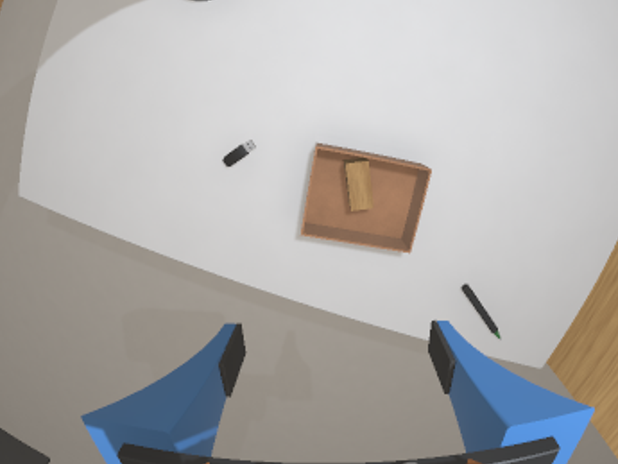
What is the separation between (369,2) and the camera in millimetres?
375

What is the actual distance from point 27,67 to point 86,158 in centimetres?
123.2

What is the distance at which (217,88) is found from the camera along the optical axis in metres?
0.415

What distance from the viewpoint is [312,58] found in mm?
401

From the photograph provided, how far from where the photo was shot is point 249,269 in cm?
49.0

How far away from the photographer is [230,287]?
1.372 m

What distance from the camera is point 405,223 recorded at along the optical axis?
45.8cm

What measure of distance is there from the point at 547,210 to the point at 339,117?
1.073 feet

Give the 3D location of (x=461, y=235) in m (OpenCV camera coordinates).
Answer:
(0.207, 0.004, 0.466)

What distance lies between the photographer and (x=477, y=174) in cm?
43.8

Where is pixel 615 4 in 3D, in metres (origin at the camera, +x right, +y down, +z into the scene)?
(0.457, -0.361, 0.336)

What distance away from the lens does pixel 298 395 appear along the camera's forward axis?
1542mm
